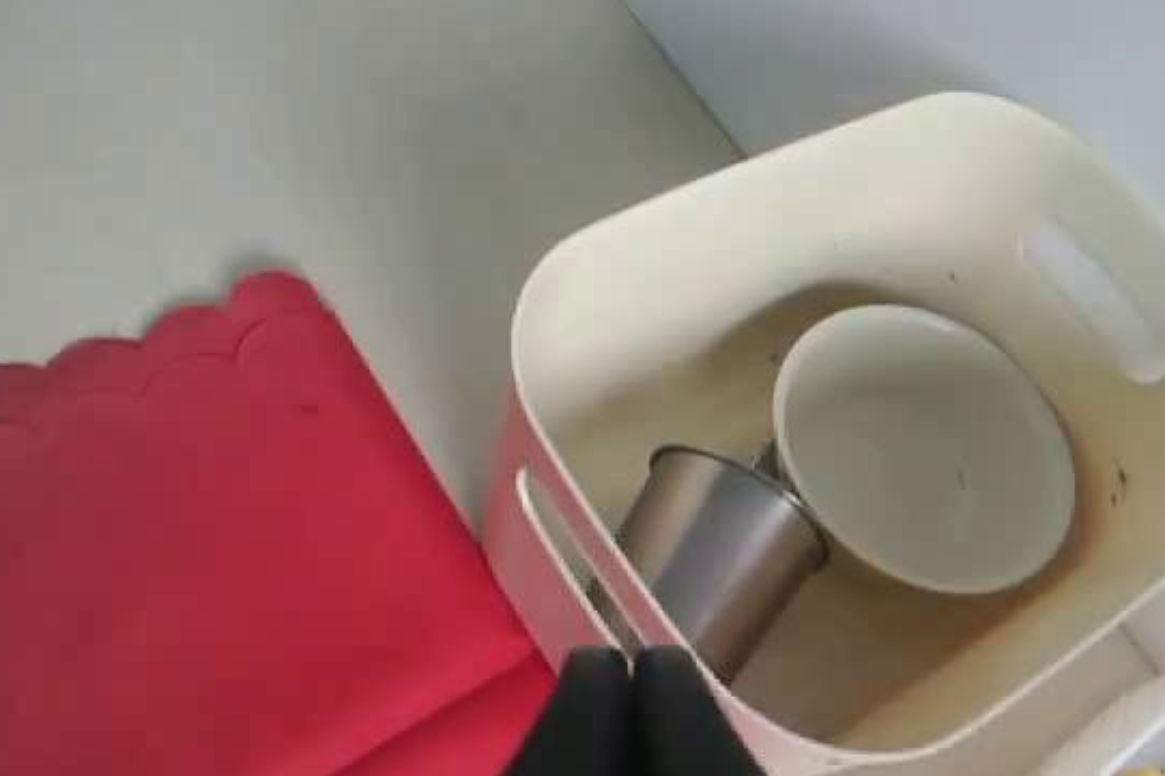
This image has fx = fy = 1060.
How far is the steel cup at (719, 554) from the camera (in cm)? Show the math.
Real span ~ 6.6 cm
Endpoints: (639, 493), (786, 605)
Span in the image = sqrt((786 - 639)**2 + (605 - 493)**2) = 185 px
Depth = focal length * real span / span in the image = 1060 * 6.6 / 185 = 37.8 cm
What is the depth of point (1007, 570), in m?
0.401
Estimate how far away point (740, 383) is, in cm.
46.6
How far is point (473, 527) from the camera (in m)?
0.410
